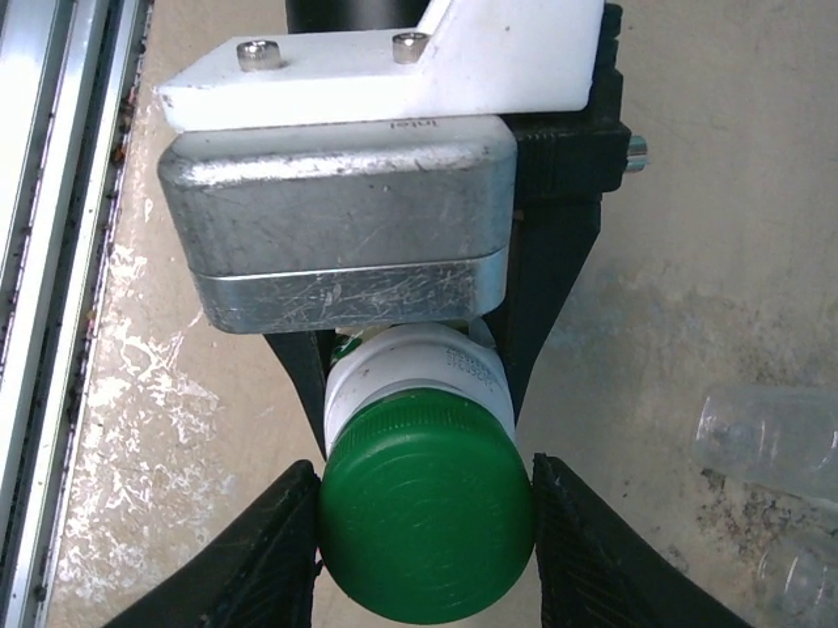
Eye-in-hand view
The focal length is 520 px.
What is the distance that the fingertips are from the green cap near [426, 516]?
The Euclidean distance from the gripper fingertips to the green cap near [426, 516] is 0.9 centimeters.

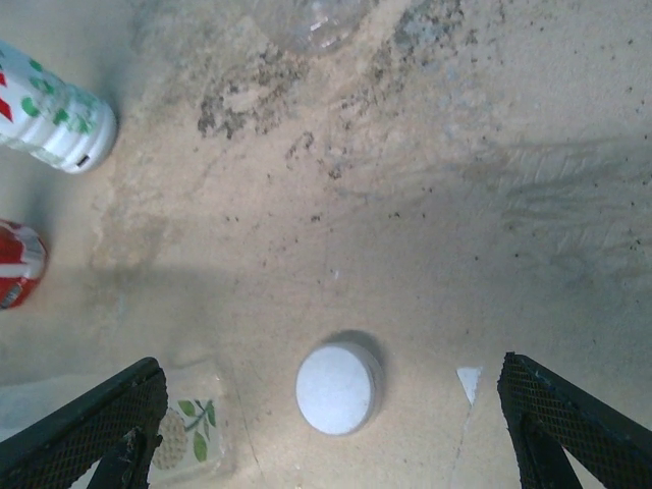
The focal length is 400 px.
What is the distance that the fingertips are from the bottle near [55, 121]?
The Euclidean distance from the gripper fingertips to the bottle near [55, 121] is 29.7 centimeters.

